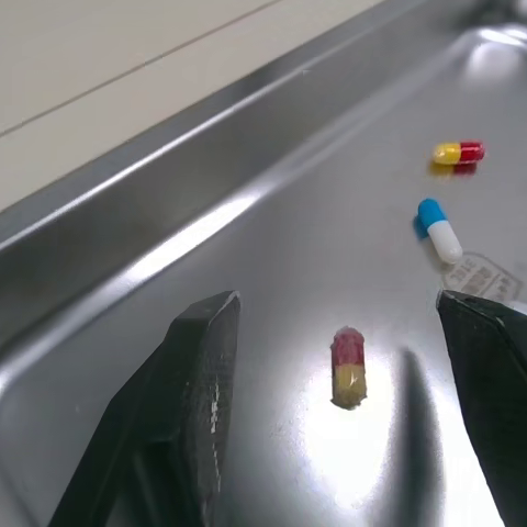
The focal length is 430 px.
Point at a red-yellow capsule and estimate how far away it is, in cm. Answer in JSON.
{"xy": [347, 366], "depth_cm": 11.3}
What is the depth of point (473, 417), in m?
0.091
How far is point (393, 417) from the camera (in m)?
0.109
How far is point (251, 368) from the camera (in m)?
0.114
